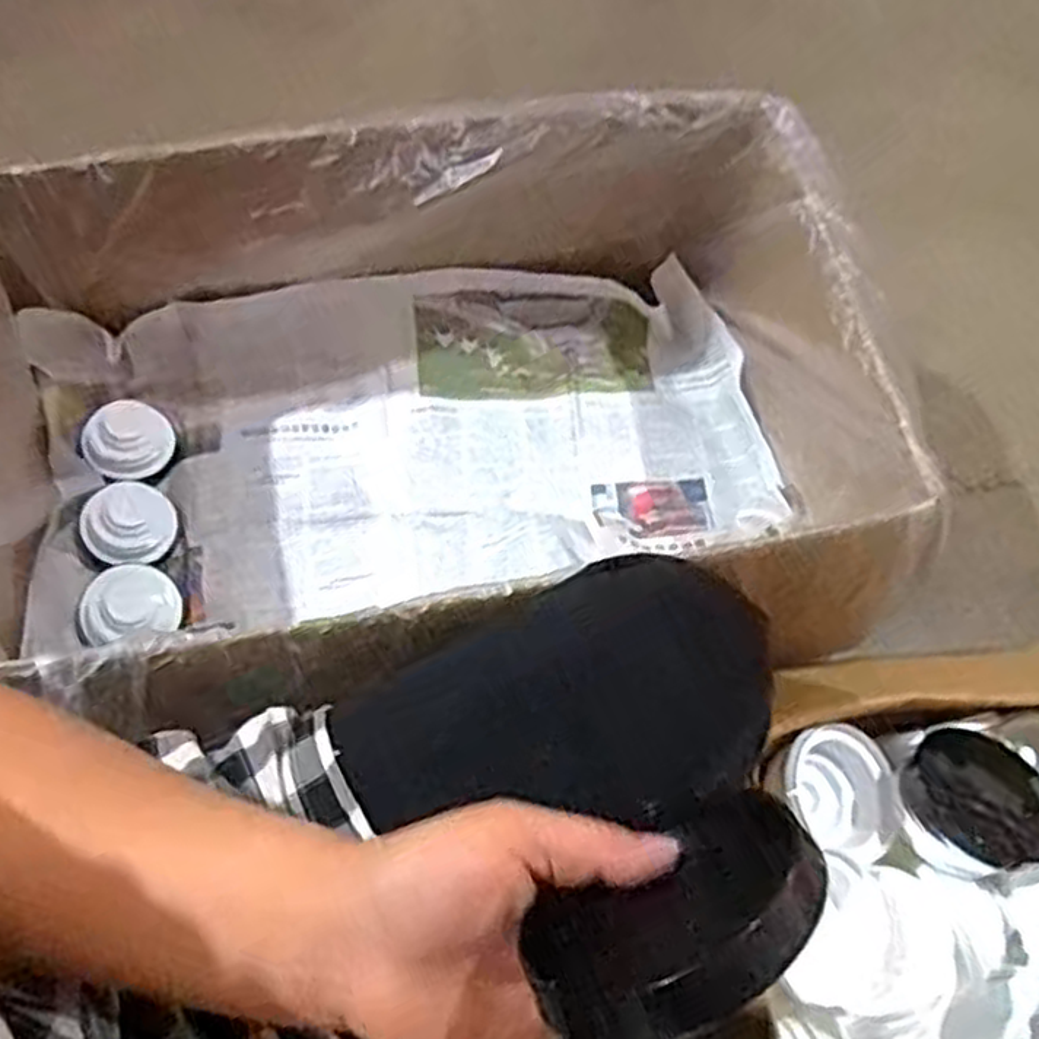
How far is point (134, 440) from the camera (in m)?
0.955
